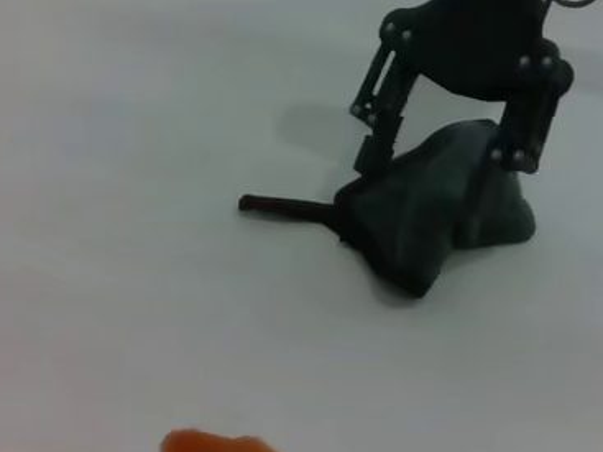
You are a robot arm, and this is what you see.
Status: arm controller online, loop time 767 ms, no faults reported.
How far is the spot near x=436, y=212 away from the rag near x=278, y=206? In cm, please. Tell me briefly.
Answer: It comes to 8.5cm.
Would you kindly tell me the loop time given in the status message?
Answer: 767 ms
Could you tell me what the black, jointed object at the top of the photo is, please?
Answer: A robot gripper
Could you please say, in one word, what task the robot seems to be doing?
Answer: Grasping
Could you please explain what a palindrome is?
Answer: A palindrome is a word or phrase that reads the same forwards and backwards, such as "level".
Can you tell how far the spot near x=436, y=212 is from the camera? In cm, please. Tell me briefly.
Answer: The depth is 44.6cm.
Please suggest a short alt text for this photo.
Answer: Robot gripper above dark cloth
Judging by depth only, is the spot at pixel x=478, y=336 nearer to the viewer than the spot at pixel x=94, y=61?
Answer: yep
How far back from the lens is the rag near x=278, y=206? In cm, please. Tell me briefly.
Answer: 49.2cm, roughly.
